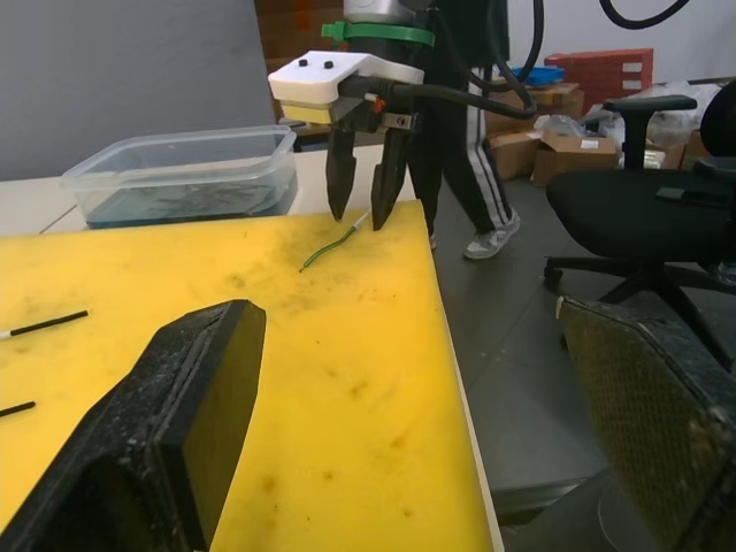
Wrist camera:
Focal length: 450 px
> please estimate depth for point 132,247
36.7 centimetres
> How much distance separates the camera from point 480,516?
16.4 centimetres
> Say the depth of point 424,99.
30.3 centimetres
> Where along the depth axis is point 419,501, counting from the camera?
17.0 centimetres
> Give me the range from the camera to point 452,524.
16.1 centimetres
